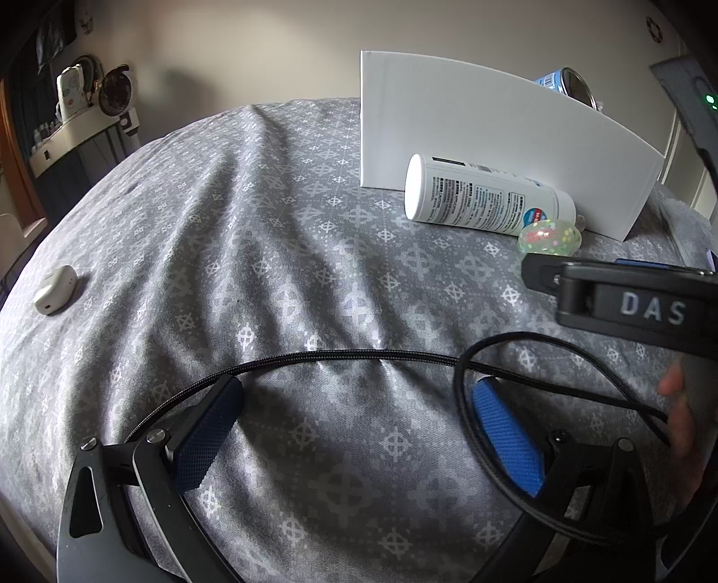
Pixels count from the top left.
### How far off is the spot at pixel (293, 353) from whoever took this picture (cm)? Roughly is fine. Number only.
12

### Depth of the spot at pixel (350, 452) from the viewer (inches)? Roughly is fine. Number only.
4

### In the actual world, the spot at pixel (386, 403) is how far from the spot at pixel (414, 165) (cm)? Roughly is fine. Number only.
14

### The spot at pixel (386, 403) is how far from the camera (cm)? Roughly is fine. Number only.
11

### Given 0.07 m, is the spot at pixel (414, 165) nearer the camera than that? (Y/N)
N.

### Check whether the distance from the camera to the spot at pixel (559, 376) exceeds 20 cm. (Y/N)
N.

